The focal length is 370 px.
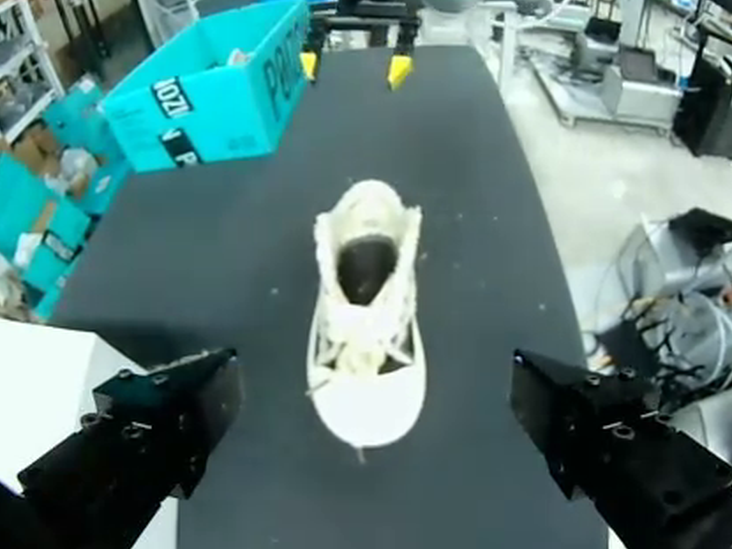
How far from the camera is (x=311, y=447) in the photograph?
0.969 feet

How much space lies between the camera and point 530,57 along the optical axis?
81.63 inches

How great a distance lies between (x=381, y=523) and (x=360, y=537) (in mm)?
21

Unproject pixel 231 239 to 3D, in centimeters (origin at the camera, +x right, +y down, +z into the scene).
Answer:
(-16.6, -4.1, 44.1)

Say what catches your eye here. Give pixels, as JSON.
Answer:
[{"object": "shoe", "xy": [364, 304]}]

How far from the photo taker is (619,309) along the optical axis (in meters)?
0.964

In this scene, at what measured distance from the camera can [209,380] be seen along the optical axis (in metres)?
0.086

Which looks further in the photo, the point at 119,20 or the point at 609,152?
the point at 119,20

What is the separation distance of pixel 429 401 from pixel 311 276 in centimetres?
18.1

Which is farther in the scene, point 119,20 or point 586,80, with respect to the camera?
point 119,20

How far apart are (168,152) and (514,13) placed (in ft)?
4.336

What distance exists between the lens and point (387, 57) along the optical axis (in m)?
0.713

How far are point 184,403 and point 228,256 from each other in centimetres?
37.6

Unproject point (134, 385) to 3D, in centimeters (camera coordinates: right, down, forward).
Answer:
(-5.4, 2.8, 7.3)

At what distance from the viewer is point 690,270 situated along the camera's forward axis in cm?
77.9

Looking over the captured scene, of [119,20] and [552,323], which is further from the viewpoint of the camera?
[119,20]

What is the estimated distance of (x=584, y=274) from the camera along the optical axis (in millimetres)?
1067

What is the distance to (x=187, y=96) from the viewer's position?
43.9cm
